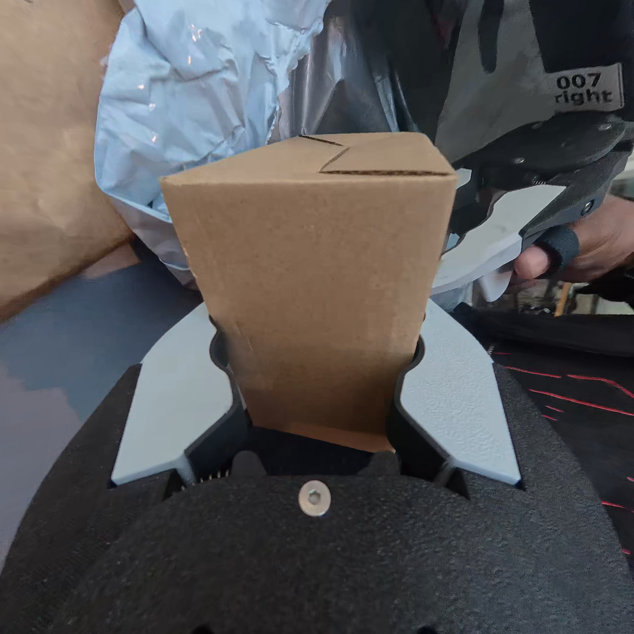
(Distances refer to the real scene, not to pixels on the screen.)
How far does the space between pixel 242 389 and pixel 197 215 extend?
0.080 meters

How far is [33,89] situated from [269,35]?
93mm

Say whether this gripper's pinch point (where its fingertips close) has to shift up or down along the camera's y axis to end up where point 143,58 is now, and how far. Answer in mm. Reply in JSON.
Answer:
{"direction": "up", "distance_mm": 85}

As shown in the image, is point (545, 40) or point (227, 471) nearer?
point (227, 471)

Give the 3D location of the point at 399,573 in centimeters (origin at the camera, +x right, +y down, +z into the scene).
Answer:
(1.3, 4.0, 4.1)

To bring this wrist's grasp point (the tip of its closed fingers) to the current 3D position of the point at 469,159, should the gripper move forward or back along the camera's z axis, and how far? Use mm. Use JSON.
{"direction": "forward", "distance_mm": 59}

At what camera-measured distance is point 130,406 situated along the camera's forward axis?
0.072 m

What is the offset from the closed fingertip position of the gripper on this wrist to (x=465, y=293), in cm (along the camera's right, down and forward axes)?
(17.1, -1.8, 16.2)

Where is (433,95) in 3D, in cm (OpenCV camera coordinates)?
(17.1, -32.7, 39.3)

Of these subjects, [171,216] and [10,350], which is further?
[10,350]

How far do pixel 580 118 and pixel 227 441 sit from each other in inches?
10.53

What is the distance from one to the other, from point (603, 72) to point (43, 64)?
266 mm

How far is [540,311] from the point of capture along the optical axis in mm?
2031

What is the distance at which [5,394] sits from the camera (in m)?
0.155

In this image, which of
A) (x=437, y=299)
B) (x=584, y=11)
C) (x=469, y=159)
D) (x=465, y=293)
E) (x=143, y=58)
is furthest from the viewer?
(x=465, y=293)

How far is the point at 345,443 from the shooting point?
0.139 m

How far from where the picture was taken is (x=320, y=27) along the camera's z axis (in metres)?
0.122

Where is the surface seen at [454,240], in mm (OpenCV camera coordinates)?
(134, -74, 258)

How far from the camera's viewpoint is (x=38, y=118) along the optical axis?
0.103 metres

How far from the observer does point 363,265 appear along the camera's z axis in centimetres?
7.7

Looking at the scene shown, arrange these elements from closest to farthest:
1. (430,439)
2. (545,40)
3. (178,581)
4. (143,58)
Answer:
(178,581)
(430,439)
(143,58)
(545,40)

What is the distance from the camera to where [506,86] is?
31.1 cm

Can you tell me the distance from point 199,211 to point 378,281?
2.23 inches

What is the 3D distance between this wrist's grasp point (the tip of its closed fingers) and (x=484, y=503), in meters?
0.108

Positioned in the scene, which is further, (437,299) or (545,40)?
(437,299)

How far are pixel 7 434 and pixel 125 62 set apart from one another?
0.682 feet

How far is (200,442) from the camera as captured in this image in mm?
63
